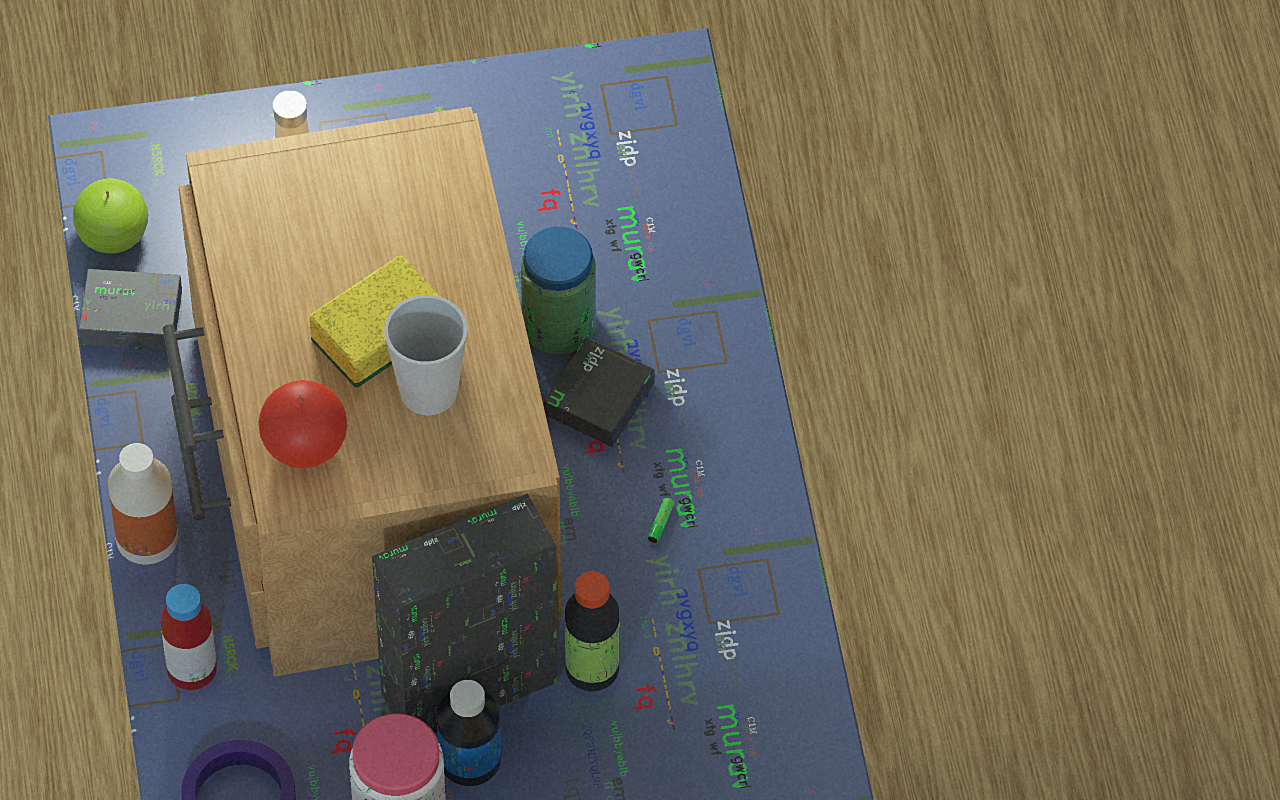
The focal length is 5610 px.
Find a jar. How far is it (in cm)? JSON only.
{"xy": [397, 761], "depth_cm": 483.7}
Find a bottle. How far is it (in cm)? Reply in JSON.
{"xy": [188, 639], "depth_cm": 493.1}
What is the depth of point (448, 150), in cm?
501.9
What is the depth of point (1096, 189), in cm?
644.9
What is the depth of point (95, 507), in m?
6.214
